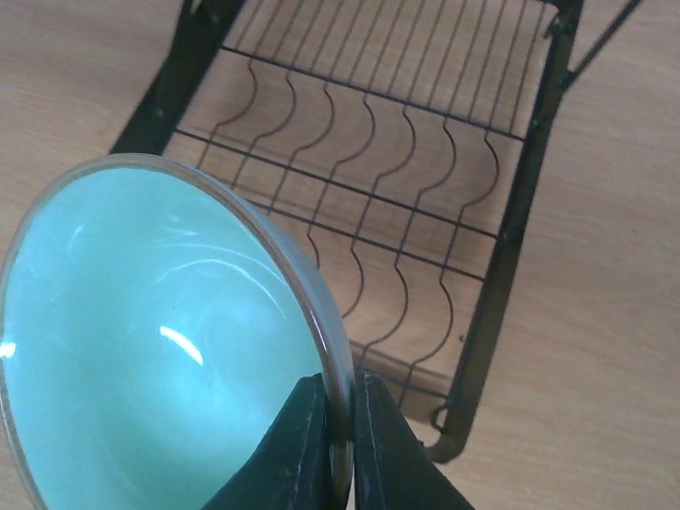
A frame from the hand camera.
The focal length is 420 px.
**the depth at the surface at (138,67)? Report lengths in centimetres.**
Somewhere near 39.0 cm.

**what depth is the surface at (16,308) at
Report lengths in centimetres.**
12.8 cm from the camera.

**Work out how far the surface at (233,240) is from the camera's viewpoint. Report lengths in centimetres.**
Somewhere near 12.9 cm.

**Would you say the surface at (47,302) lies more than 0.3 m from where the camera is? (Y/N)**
N.

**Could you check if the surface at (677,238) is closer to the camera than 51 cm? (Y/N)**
Y.

